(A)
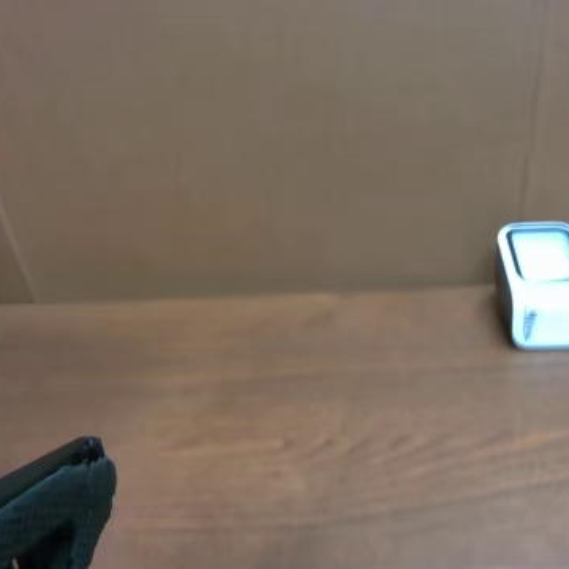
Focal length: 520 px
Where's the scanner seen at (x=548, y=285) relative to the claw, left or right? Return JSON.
{"value": "right"}
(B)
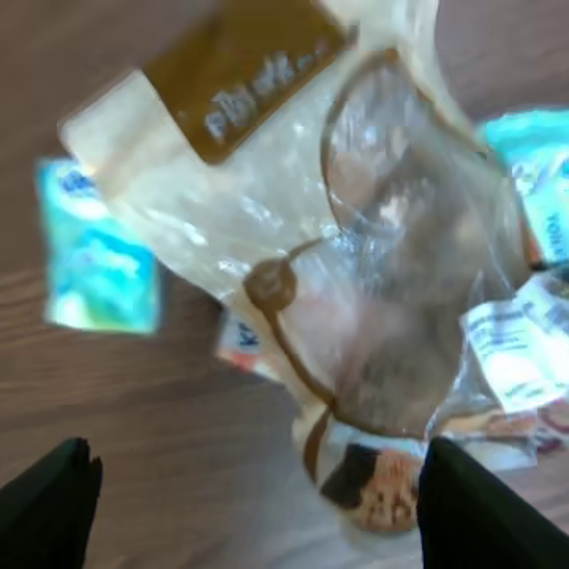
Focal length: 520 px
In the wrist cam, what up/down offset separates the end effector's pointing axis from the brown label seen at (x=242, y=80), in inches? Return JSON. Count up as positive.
{"up_in": 2}
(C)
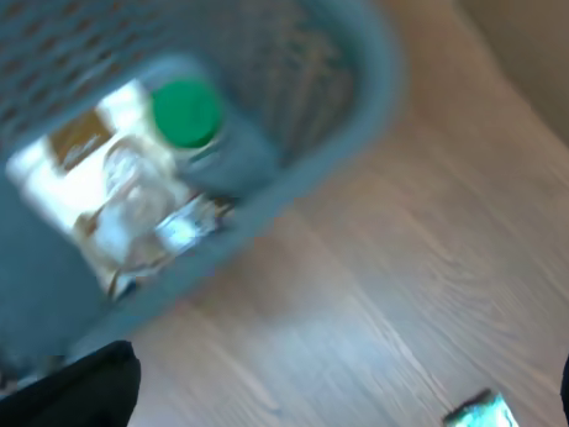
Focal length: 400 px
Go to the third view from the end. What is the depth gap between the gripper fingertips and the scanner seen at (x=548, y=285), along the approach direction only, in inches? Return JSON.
{"value_in": 15}
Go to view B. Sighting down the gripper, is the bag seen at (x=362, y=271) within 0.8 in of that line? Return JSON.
{"value": false}
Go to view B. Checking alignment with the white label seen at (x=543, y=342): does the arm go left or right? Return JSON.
{"value": "right"}
